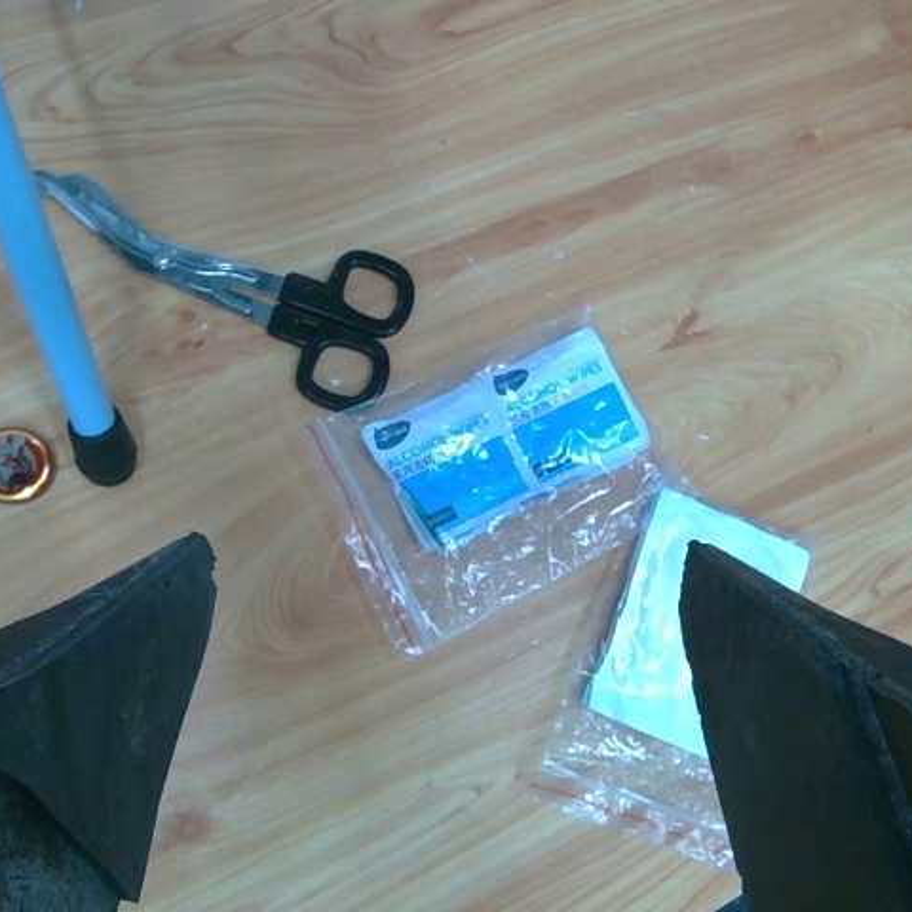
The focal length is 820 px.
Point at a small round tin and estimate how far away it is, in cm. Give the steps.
Location: (12, 460)
Endpoints: (12, 428), (12, 502)
Apparent size = 502 − 428 = 74 px
Actual size ≈ 2.5 cm
Depth = focal length × actual size ÷ apparent size = 820 × 2.5 ÷ 74 = 27.7 cm
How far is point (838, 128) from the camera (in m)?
0.36
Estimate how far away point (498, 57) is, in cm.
33.8
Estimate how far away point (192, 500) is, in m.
0.29
